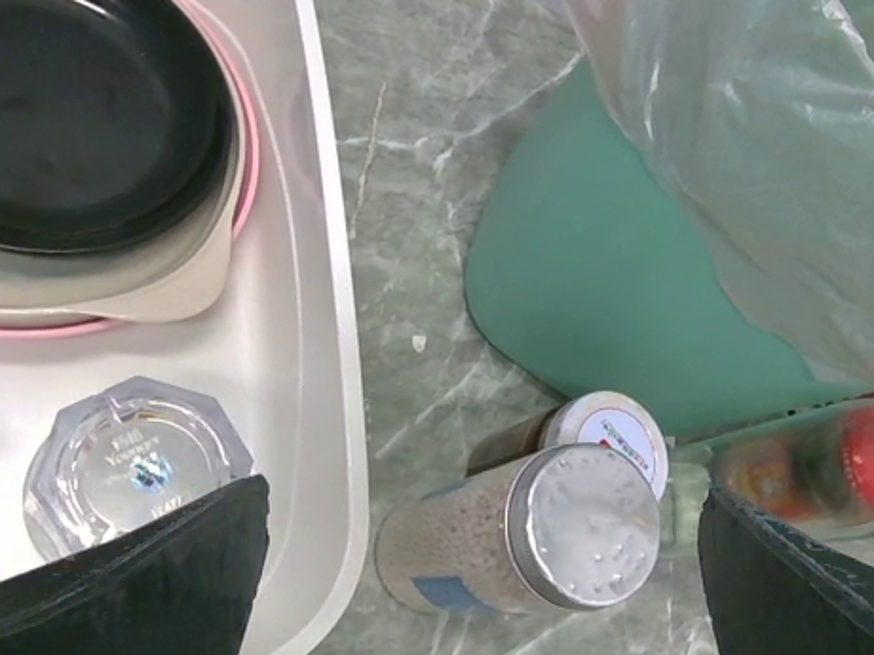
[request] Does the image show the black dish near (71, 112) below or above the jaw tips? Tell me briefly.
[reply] In the image, the black dish near (71, 112) is above the jaw tips.
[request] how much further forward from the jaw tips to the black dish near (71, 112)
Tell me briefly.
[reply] 8.5 inches along the approach axis.
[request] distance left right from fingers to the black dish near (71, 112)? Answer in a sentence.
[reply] I'd say 7.3 inches left.
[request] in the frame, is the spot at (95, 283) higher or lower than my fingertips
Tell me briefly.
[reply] The spot at (95, 283) is higher in the frame.
